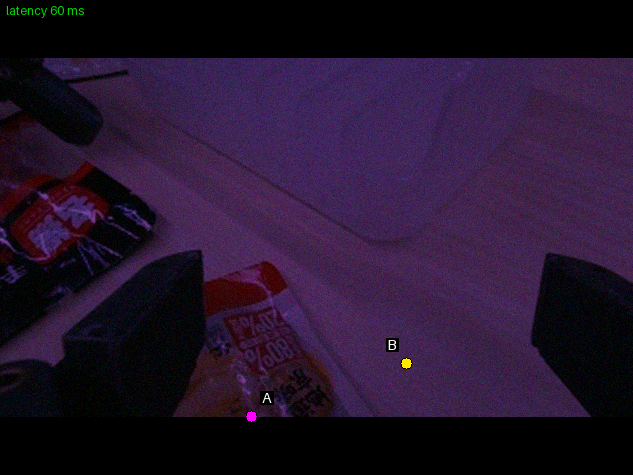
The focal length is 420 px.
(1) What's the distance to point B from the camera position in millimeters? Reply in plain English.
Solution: 167 mm, roughly.
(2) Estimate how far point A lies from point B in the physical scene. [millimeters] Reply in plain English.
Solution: Just about 64 mm.
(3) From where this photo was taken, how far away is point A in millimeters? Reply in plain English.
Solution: I'd say 142 mm.
